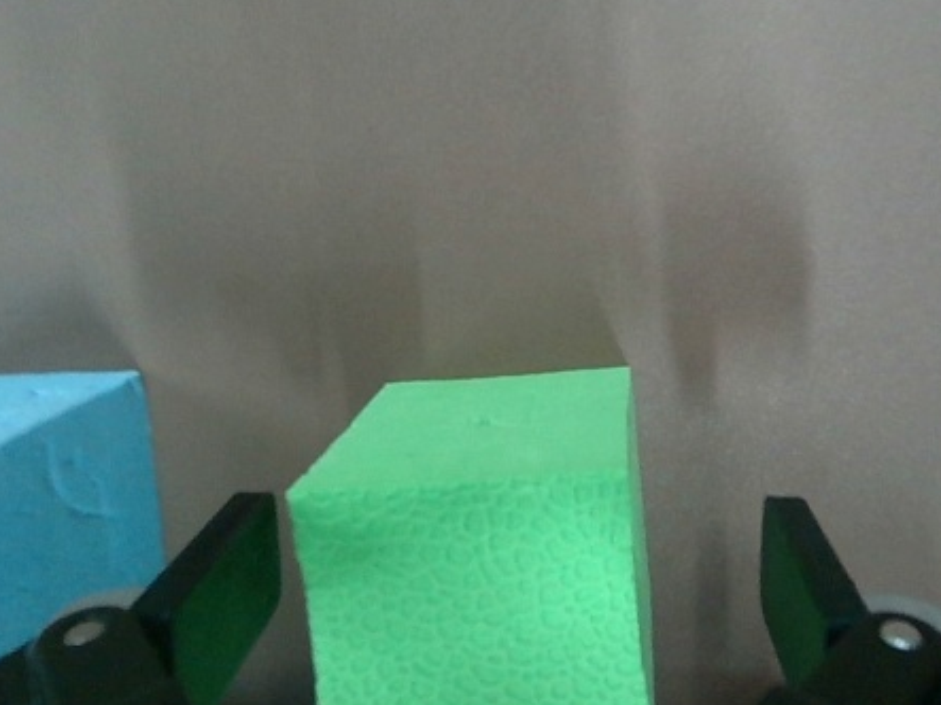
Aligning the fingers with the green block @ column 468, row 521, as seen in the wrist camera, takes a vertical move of 0.02 m up.
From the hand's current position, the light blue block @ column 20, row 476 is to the left.
